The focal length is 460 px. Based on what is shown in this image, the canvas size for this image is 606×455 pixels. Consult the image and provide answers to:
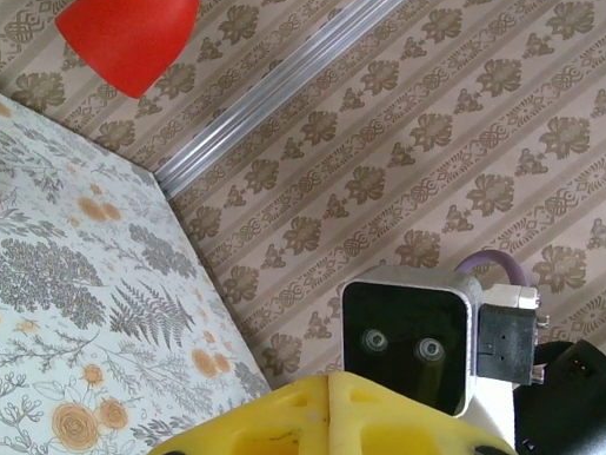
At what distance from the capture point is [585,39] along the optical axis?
683 mm

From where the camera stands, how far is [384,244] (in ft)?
2.35

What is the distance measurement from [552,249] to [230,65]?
579 millimetres

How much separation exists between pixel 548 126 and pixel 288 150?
0.42 metres

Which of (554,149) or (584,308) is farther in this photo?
(554,149)

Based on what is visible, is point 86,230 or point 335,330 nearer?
point 86,230

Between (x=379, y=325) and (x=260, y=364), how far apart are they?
2.067ft

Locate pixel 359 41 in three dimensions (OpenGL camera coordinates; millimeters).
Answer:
(102, 335, -825)

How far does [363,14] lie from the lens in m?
0.81

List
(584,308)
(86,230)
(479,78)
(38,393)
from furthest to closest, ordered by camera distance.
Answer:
(479,78)
(584,308)
(86,230)
(38,393)

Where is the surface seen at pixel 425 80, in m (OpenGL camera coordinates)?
(0.205, 0.246, -0.760)

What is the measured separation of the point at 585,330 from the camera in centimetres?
58.6

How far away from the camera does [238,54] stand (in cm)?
76.4

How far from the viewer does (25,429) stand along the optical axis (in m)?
0.32

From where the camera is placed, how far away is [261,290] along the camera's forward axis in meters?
0.78

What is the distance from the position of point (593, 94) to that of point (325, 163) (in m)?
0.42

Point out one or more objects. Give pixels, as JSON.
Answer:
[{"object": "red glass", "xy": [134, 10]}]

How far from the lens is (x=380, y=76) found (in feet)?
2.60
